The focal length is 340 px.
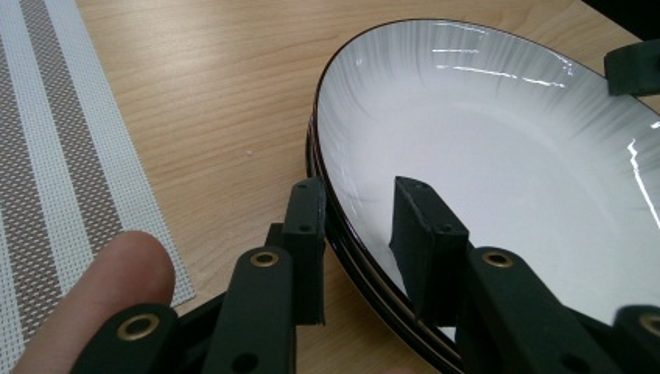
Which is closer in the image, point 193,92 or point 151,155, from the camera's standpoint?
point 151,155

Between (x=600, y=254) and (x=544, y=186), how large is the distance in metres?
0.041

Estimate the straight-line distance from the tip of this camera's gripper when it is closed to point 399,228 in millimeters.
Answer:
23

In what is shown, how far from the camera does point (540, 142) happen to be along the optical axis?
0.194 meters

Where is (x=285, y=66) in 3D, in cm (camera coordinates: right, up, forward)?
(-2.7, 7.4, 20.5)

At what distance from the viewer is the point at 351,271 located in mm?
95

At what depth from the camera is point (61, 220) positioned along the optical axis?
125mm

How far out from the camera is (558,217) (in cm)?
17.2

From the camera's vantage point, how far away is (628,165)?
0.591 feet

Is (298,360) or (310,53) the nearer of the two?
(298,360)

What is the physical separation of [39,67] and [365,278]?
186mm

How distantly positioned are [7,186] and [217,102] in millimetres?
92

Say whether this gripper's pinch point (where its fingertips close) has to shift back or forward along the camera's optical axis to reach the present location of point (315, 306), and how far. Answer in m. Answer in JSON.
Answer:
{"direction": "back", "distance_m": 0.038}

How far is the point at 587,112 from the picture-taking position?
0.609 ft

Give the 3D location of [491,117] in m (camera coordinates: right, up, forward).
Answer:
(0.093, 0.040, 0.194)

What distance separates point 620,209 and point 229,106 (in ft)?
0.696

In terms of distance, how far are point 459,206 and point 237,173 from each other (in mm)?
107

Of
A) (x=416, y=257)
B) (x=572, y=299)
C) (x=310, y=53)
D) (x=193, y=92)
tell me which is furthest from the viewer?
(x=310, y=53)

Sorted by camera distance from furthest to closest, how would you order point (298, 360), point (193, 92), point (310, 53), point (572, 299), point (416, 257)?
point (310, 53) > point (193, 92) > point (572, 299) > point (298, 360) > point (416, 257)

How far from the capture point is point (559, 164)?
0.189m

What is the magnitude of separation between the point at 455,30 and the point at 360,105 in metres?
0.070

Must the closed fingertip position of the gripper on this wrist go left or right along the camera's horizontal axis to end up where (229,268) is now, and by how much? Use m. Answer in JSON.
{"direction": "left", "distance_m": 0.048}

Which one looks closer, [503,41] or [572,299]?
[572,299]

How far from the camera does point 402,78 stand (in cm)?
17.9

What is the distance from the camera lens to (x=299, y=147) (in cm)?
17.1

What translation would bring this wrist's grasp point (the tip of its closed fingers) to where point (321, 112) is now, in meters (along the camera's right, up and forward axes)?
(-0.013, 0.036, 0.017)

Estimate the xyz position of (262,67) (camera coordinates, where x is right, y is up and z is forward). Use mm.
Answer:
(-40, 71, 200)
